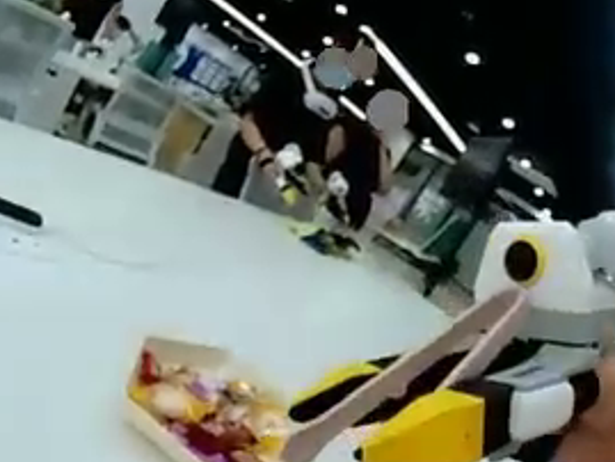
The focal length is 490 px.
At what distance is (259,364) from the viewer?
63.2 centimetres

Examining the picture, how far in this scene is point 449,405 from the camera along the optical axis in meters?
0.18

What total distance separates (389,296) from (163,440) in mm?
1278

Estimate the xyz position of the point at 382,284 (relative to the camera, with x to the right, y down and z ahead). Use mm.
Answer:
(266, 190, 1696)

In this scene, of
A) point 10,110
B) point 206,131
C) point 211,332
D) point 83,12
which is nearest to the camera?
point 211,332

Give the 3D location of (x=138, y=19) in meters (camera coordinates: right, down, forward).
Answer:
(-1.939, -2.363, 4.811)

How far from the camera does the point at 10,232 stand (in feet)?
1.81

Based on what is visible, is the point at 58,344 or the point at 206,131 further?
the point at 206,131

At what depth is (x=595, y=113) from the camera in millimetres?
3626

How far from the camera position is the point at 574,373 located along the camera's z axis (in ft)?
0.66

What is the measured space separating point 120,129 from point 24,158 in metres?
2.26

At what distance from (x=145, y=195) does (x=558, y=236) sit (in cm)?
97.0

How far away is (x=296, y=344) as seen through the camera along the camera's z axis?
763 mm

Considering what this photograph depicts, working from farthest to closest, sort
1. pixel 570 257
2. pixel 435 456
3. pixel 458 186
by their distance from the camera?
pixel 458 186 → pixel 570 257 → pixel 435 456

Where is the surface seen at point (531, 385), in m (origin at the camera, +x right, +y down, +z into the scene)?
(0.097, 0.066, 0.187)

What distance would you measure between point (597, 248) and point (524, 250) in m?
0.04

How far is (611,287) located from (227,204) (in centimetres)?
132.2

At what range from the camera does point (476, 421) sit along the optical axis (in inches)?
7.01

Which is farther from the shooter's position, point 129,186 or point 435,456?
point 129,186

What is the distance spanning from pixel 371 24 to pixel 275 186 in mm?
3942

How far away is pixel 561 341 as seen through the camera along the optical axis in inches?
8.90

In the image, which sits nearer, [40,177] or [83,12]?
[40,177]

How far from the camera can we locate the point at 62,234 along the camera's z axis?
641 mm
